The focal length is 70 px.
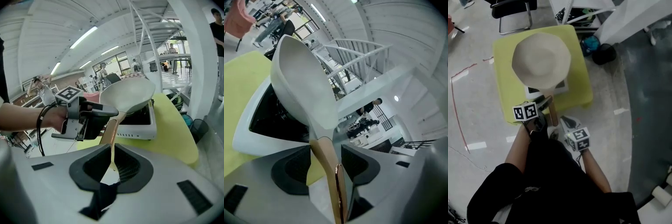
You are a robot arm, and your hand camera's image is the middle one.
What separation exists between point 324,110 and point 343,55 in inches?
60.97

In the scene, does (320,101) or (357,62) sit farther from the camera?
(357,62)

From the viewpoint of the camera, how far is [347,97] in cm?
106.3

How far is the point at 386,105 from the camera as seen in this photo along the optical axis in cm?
576.5

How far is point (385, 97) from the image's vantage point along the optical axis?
234.07 inches

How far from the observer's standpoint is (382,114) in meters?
5.667

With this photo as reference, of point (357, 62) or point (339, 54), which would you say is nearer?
point (357, 62)

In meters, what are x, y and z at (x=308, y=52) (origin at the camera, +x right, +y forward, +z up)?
(-0.096, 0.183, 0.223)

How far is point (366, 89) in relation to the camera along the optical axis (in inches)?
38.93

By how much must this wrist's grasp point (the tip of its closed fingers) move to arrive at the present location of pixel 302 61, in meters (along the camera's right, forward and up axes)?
(-0.112, 0.079, 0.246)

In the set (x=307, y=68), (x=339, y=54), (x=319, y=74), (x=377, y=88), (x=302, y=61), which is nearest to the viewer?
(x=302, y=61)

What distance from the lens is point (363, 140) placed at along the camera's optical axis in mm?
2847

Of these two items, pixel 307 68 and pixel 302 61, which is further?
pixel 307 68

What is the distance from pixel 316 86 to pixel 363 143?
326.9 centimetres

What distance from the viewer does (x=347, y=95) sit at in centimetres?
107.8

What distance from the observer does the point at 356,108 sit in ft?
3.656

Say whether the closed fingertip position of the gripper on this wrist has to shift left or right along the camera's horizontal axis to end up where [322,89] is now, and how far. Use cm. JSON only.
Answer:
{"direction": "left", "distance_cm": 5.5}

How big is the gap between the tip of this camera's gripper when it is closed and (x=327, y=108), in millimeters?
193

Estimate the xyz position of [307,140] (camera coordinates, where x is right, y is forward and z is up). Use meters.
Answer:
(-0.087, 0.178, -0.088)

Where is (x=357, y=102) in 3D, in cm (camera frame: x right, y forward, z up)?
(32.8, 98.7, 14.8)

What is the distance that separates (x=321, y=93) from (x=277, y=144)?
0.263 m

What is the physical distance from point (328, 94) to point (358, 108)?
935 mm

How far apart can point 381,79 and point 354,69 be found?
59.3 cm

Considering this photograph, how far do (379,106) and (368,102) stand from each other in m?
6.068

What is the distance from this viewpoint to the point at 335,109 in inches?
11.51

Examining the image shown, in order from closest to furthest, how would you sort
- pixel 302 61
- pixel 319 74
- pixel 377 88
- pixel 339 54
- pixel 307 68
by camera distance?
pixel 302 61, pixel 307 68, pixel 319 74, pixel 377 88, pixel 339 54
